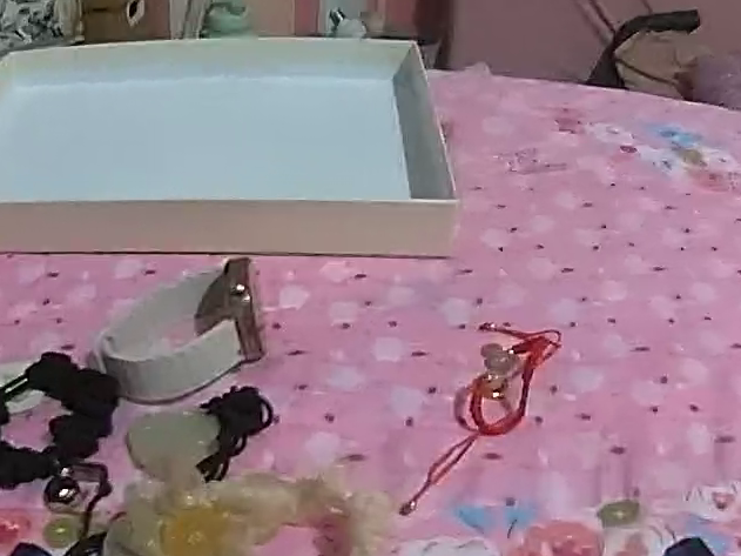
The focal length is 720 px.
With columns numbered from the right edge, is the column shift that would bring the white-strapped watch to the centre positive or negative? Negative
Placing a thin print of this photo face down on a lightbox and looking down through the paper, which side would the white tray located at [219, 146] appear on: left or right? Right
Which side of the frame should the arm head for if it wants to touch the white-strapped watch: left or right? Left
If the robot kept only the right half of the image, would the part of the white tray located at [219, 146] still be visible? No
